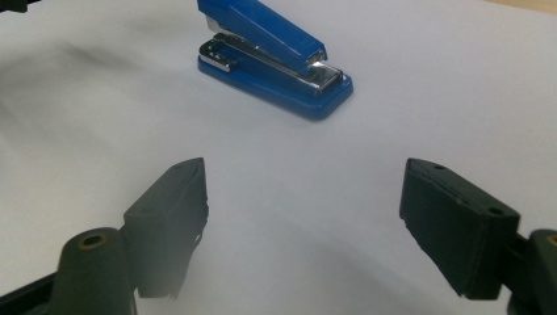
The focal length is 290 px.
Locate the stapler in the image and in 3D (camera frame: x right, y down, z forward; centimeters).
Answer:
(276, 55), at (-0.1, -7.0, 19.7)

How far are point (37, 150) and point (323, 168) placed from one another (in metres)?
0.203

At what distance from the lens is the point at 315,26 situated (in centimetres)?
28.3

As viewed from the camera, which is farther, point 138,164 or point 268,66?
point 268,66

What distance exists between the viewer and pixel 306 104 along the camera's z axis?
0.190m

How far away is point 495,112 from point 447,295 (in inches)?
5.17

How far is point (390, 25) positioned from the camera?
27.2 centimetres

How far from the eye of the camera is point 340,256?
5.31 inches

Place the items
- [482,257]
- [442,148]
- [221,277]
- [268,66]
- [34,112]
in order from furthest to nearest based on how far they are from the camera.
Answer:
[34,112], [268,66], [442,148], [221,277], [482,257]

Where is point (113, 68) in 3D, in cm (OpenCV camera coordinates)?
(-15.5, -8.3, 26.8)

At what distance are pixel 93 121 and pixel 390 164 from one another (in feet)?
0.714

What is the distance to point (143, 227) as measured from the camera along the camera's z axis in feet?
0.206

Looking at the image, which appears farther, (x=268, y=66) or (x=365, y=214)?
(x=268, y=66)

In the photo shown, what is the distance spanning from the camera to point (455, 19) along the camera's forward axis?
10.60 inches

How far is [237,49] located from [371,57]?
11.2cm

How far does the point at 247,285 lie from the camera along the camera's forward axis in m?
0.131

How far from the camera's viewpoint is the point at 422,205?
0.085m

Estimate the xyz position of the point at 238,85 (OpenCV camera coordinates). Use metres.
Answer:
(-0.031, -0.055, 0.222)
